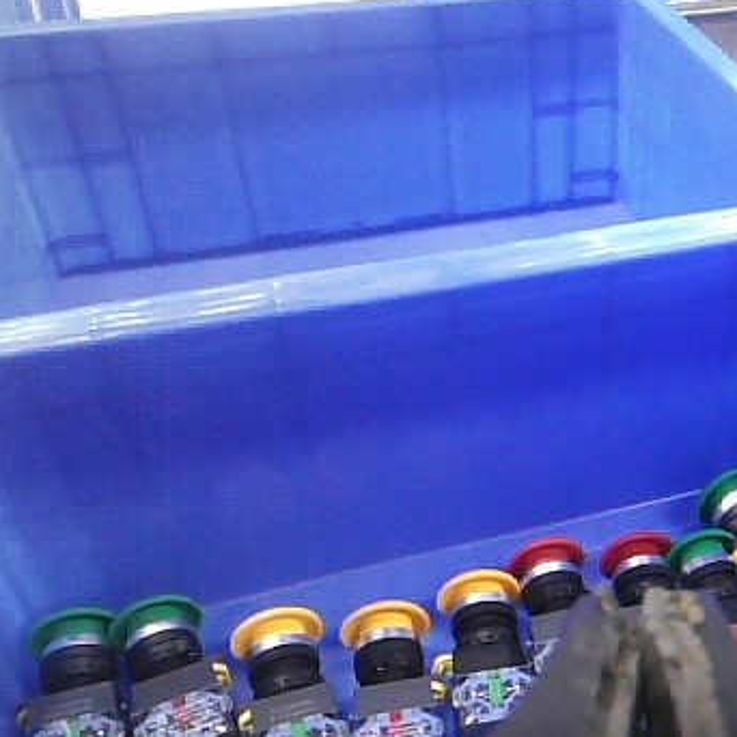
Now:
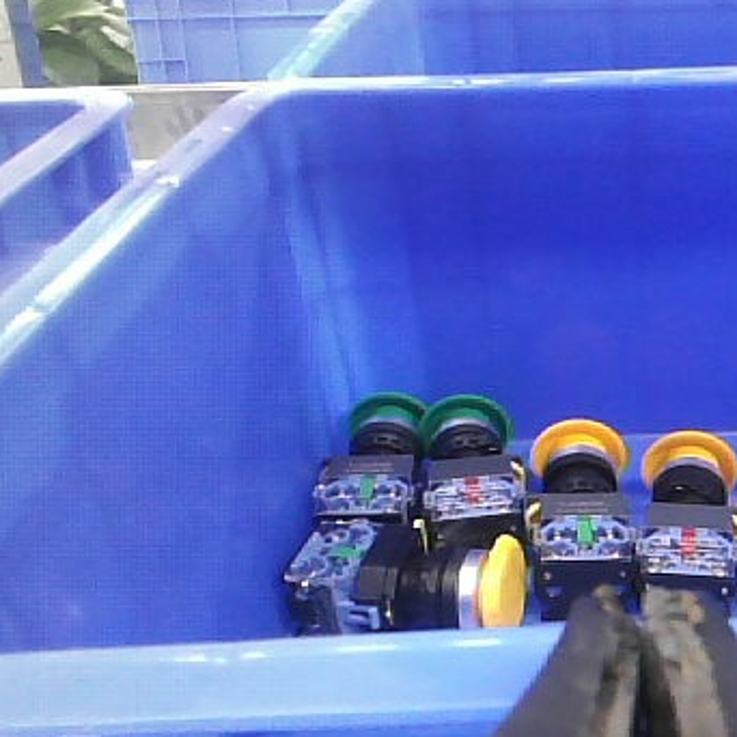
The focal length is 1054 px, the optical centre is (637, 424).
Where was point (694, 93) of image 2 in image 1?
[338, 312]
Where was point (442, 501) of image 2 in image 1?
[155, 733]
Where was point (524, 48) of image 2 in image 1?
[124, 108]
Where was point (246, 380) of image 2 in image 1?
out of view
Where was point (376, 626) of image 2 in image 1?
out of view
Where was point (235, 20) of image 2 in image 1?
out of view
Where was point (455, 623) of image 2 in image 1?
out of view
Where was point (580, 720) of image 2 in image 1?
on the gripper
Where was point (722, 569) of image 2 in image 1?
out of view
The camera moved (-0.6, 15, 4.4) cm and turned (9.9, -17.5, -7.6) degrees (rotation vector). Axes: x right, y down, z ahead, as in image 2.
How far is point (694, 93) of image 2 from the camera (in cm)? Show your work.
In image 1: (338, 312)
Lens distortion: small
Corrected for the turn = (338, 312) rotated by (-9.9, 17.5, 7.6) degrees = (673, 480)
Shift in y = 480 − 93 = 387 px
Pixels from centre = 480 − 424 = 56 px
Depth = (focal length × move down − pixels from centre × move ahead) / shift = (1054 × 15 − 56 × 4.4) / 387 = (15810 − 246.4) / 387 = 15563.6 / 387 = 40.2 cm
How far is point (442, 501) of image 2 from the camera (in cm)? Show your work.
In image 1: (155, 733)
Lens distortion: small
Corrected for the turn = (155, 733) rotated by (-9.9, 17.5, 7.6) degrees = (443, 859)
Shift in y = 859 − 501 = 358 px
Pixels from centre = 859 − 424 = 435 px
Depth = (focal length × move down − pixels from centre × move ahead) / shift = (1054 × 15 − 435 × 4.4) / 358 = (15810 − 1914) / 358 = 13896 / 358 = 38.8 cm
